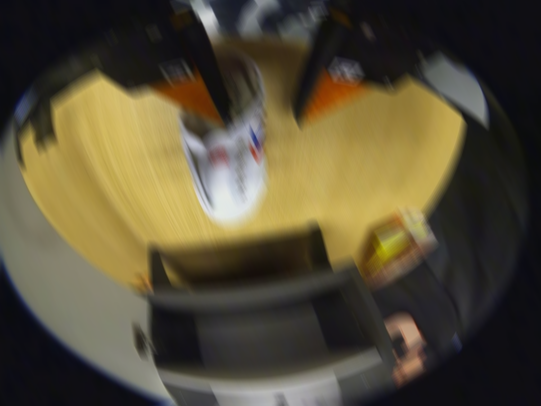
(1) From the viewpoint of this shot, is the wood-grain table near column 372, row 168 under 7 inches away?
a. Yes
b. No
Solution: b. No
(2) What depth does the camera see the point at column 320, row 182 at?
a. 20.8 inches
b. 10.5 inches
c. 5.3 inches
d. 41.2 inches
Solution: b. 10.5 inches
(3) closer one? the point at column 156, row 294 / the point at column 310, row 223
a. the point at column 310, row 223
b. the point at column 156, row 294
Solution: b. the point at column 156, row 294
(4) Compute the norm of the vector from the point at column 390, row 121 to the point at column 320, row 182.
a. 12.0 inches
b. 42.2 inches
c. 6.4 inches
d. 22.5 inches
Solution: c. 6.4 inches
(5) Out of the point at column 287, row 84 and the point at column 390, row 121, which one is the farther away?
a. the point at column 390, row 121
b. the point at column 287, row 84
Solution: a. the point at column 390, row 121
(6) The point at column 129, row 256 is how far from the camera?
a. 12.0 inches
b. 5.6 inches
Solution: a. 12.0 inches
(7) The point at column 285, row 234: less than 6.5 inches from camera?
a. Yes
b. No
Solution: b. No
